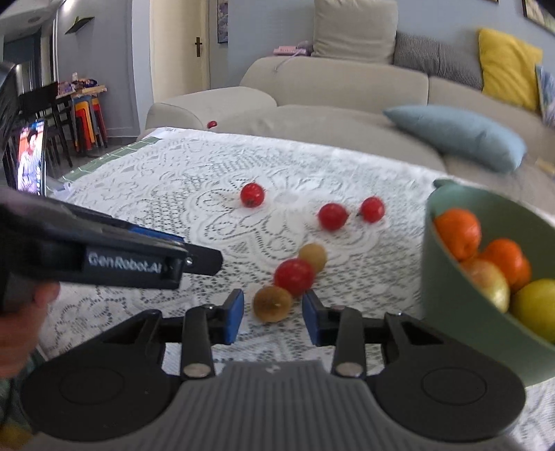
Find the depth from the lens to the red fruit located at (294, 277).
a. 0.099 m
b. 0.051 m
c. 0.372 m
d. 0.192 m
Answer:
d. 0.192 m
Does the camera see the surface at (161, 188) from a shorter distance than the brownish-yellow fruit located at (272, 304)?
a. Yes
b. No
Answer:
b. No
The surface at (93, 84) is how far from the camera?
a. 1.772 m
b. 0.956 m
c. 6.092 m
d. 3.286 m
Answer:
a. 1.772 m
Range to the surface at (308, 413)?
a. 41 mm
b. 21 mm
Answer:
a. 41 mm
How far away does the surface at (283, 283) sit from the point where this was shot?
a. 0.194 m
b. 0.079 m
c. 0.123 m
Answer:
a. 0.194 m
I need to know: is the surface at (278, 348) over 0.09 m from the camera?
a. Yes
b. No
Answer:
a. Yes
